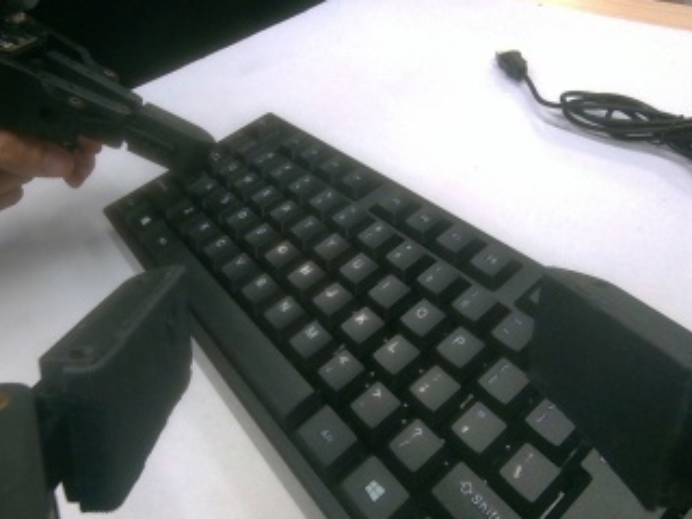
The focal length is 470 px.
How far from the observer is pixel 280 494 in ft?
0.548

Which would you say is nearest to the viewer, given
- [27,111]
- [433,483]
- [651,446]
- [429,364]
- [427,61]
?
[651,446]

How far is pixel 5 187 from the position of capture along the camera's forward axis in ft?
0.784

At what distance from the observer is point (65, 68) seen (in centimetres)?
22.3

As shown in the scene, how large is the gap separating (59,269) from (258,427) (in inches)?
6.53

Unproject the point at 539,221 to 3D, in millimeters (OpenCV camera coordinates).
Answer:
(98, -19, 244)

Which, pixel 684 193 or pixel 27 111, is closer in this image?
pixel 27 111

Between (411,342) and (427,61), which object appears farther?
(427,61)

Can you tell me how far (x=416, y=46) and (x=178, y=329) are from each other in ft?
1.240

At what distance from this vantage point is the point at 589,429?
85 mm

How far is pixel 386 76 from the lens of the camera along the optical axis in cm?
37.1

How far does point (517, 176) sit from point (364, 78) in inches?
6.39

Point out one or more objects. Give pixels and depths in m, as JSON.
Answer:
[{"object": "USB plug", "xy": [509, 59], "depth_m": 0.347}, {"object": "keyboard", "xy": [347, 282], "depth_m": 0.205}]

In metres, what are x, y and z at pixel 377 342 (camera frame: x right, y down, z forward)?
(0.012, 0.032, 0.184)

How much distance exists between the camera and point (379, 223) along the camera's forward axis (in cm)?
22.4

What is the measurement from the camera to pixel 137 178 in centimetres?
31.6

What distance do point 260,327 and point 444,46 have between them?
307mm

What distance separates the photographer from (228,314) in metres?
0.203
